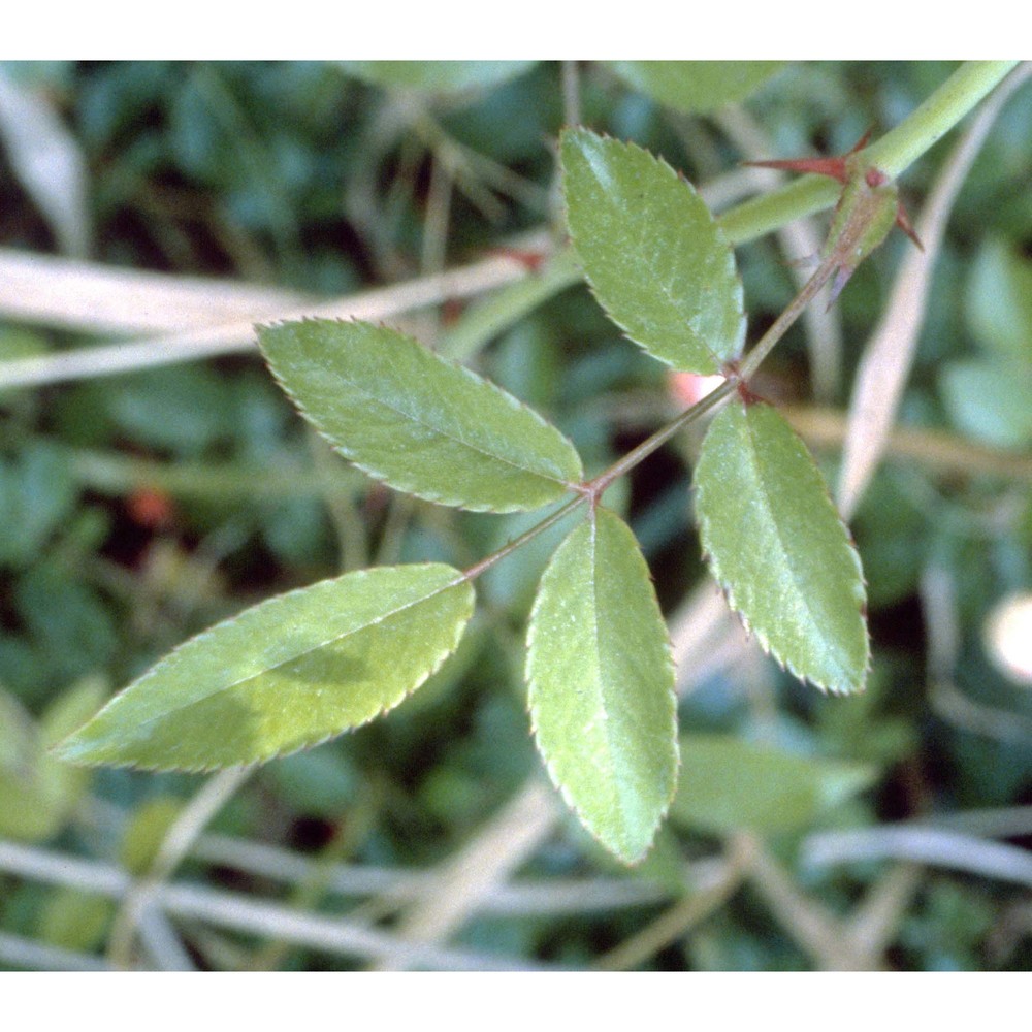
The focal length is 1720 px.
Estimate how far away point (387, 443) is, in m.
0.133
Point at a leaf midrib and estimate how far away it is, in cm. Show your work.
Position in the image: (288, 657)
Edge pixels: (136, 722), (461, 580)
Span in pixels = sqrt((461 - 136)**2 + (722 - 580)**2) = 355 px
Physical span ~ 2.7 cm
Distance from the camera = focal length * physical span / span in pixels = 1720 * 2.7 / 355 = 13.1 cm
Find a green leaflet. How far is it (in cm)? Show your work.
Position in the image: (283, 674)
Edge pixels: (63, 758), (472, 597)
Span in pixels = sqrt((472 - 63)**2 + (758 - 597)**2) = 440 px
Physical span ~ 3.3 cm
Distance from the camera = focal length * physical span / span in pixels = 1720 * 3.3 / 440 = 12.9 cm
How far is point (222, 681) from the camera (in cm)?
13.0
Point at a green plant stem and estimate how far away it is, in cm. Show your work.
Position in the image: (680, 422)
Edge pixels: (463, 577), (860, 227)
Span in pixels = sqrt((860 - 463)**2 + (577 - 227)**2) = 529 px
Physical span ~ 4.0 cm
Distance from the camera = focal length * physical span / span in pixels = 1720 * 4.0 / 529 = 13.0 cm
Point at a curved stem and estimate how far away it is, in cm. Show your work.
Position in the image: (878, 152)
Edge pixels: (730, 240), (1017, 63)
Span in pixels = sqrt((1017 - 730)**2 + (240 - 63)**2) = 337 px
Physical span ~ 2.7 cm
Distance from the camera = focal length * physical span / span in pixels = 1720 * 2.7 / 337 = 13.8 cm
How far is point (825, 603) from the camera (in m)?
0.130
